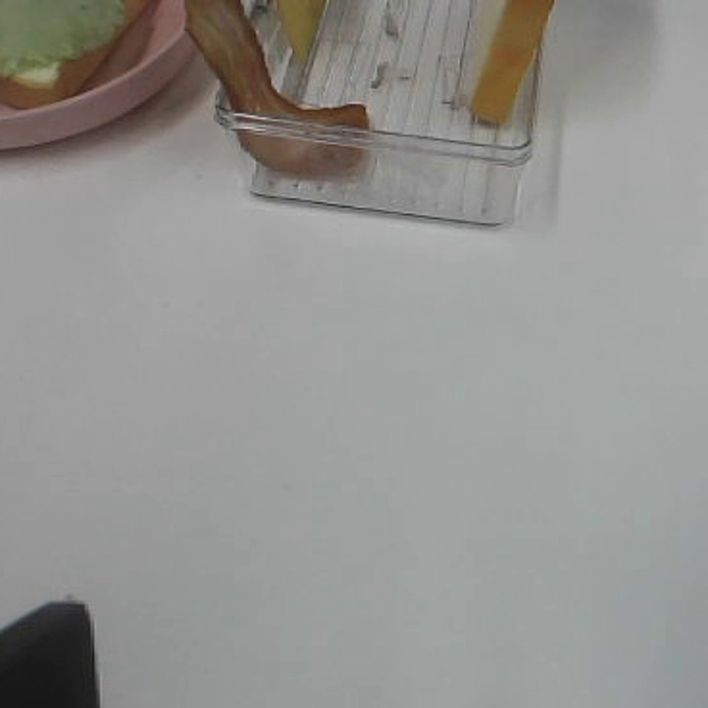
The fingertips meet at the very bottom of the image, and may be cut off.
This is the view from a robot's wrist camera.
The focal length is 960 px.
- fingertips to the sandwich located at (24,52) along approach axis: 0.362 m
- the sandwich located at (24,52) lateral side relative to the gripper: left
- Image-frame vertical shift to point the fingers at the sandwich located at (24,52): up
